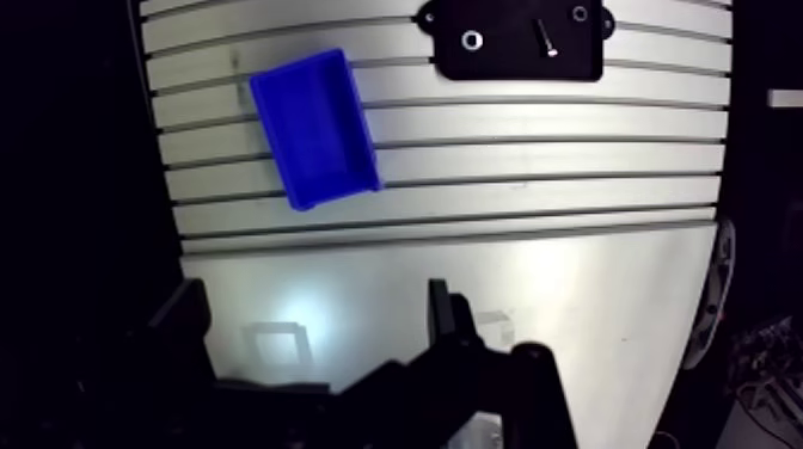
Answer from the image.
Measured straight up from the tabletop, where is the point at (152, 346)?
17.3 inches.

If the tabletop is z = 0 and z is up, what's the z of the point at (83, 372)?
18.0 inches.

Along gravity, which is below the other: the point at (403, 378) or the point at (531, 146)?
The point at (531, 146).

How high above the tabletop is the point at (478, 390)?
17.6 inches.

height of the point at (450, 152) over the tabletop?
0.0 inches.

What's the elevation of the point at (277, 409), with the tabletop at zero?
18.4 inches.

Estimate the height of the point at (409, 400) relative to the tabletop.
18.4 inches.

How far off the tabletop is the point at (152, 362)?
17.6 inches.

